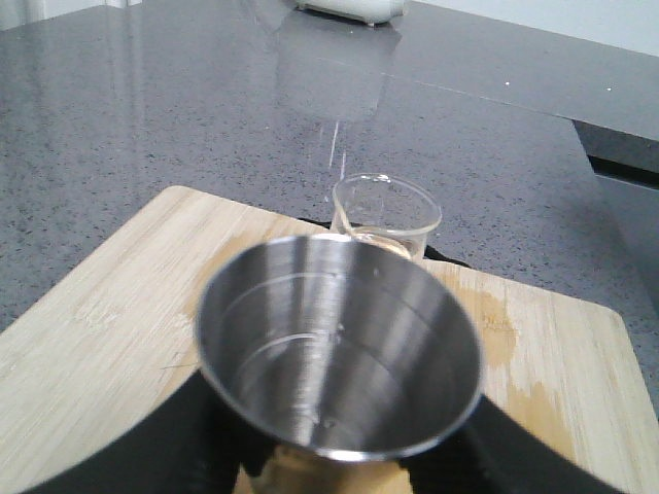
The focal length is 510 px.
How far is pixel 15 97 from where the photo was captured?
40.5cm

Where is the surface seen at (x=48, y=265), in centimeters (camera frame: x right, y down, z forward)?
(-14.4, 2.0, 26.3)

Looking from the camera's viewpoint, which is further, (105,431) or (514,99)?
(514,99)

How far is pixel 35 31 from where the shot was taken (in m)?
0.531

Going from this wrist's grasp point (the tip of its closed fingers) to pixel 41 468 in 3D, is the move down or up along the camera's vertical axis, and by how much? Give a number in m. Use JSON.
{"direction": "down", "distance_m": 0.044}

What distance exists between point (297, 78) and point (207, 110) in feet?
0.507

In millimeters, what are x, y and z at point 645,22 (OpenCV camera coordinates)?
(668, -433, 1085)

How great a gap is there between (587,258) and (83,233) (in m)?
0.337

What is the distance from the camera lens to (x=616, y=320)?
0.288m

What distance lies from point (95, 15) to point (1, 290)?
1.592ft

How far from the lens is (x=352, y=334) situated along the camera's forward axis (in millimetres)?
115

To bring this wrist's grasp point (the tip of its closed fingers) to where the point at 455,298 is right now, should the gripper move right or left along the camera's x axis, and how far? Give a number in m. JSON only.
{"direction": "right", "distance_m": 0.024}

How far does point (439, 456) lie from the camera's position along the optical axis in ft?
0.282

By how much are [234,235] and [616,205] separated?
59.0 centimetres

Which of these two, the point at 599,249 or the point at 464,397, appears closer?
the point at 464,397

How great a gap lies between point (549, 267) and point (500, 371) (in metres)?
0.140

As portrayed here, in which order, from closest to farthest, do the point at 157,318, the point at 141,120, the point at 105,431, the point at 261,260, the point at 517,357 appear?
the point at 261,260, the point at 105,431, the point at 157,318, the point at 517,357, the point at 141,120

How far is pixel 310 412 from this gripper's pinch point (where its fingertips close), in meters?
0.011

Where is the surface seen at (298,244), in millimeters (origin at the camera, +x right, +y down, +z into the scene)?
(-7, 4, 110)

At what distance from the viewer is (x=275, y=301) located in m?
0.110

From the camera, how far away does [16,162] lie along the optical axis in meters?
0.332

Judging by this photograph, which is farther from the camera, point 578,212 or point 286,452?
point 578,212

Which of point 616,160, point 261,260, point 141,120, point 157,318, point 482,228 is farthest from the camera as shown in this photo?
point 616,160

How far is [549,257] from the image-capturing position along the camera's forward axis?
36.4cm

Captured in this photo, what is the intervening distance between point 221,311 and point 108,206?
24.9cm

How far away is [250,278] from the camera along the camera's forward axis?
0.103 meters

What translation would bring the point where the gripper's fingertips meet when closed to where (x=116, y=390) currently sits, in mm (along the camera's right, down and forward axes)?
(-79, 29, 76)
